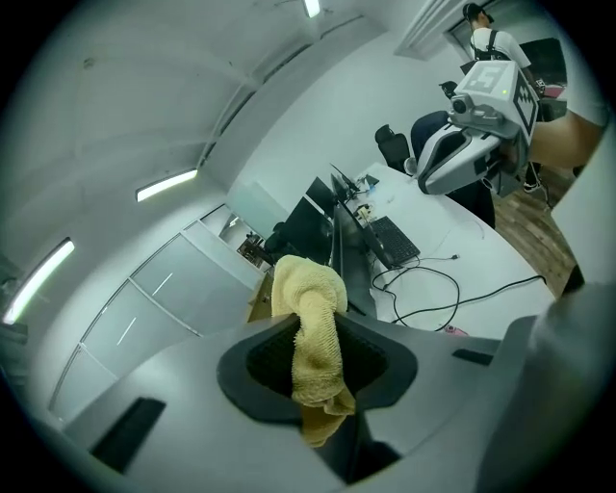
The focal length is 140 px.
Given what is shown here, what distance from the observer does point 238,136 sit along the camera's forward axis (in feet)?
8.73

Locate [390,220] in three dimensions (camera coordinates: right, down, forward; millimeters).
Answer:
(530, -155, 875)

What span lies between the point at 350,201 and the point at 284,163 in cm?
203.9

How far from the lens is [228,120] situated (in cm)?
248.6

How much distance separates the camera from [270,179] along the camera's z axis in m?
3.10

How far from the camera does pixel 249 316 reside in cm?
180.7

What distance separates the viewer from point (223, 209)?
3.20m

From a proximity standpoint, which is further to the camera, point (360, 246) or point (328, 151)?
point (328, 151)

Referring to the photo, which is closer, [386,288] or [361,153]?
[386,288]

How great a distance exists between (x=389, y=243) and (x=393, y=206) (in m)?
0.39

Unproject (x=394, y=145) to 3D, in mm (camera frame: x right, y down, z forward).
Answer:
(989, -1142, 1368)

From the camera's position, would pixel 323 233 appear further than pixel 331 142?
No

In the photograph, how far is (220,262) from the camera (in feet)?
8.24

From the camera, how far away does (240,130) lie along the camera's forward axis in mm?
2591

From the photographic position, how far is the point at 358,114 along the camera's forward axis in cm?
217.8

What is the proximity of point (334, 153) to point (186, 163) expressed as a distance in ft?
10.95

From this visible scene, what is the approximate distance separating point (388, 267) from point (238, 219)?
11.951 feet

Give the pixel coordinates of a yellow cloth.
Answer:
(313, 313)
